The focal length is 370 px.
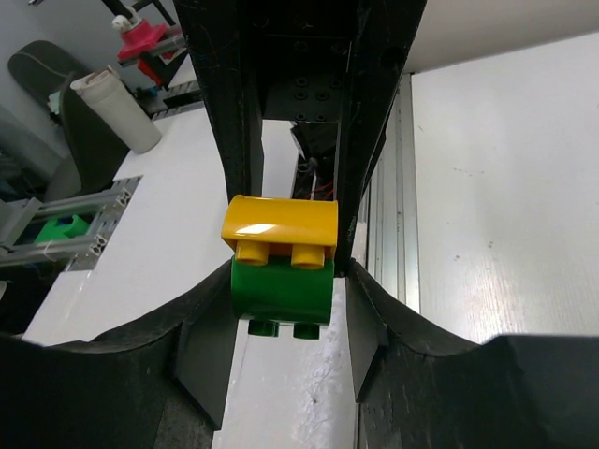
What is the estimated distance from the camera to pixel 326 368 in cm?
41.0

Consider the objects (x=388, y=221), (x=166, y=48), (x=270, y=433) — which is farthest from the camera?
(x=166, y=48)

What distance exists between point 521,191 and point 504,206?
30mm

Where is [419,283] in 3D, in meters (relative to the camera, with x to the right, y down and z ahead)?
(0.133, 0.074, 0.437)

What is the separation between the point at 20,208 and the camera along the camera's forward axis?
821 mm

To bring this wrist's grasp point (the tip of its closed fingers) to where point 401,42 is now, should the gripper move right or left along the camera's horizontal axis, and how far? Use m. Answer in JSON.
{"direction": "right", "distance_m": 0.035}

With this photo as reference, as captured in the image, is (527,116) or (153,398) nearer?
(153,398)

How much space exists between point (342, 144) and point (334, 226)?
0.136 ft

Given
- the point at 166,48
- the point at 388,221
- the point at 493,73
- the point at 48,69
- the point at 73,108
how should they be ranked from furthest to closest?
the point at 48,69 → the point at 73,108 → the point at 166,48 → the point at 493,73 → the point at 388,221

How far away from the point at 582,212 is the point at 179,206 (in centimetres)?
62.2

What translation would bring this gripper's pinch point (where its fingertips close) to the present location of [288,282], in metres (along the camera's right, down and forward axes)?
(0.000, -0.001, -0.040)

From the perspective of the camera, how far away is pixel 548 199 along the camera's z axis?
0.441 meters

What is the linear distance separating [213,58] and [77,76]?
2933 mm

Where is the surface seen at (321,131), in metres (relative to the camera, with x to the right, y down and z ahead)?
(0.018, -0.118, 0.481)

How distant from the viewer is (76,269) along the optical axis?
27.10 inches

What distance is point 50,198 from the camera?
1.830 meters

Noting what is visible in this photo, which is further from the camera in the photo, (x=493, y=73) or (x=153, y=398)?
(x=493, y=73)

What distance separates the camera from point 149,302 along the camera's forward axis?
0.571m

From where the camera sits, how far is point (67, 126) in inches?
55.97

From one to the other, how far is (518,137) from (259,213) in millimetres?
530

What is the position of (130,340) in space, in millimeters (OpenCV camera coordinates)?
(-34, 23, 69)

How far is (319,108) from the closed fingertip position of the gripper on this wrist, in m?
0.077

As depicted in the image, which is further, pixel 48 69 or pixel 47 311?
pixel 48 69

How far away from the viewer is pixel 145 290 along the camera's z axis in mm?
589

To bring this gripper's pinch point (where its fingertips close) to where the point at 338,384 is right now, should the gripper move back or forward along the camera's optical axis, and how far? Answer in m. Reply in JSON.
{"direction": "forward", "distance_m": 0.246}

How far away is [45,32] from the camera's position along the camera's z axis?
2379 mm

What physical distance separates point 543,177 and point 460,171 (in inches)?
3.93
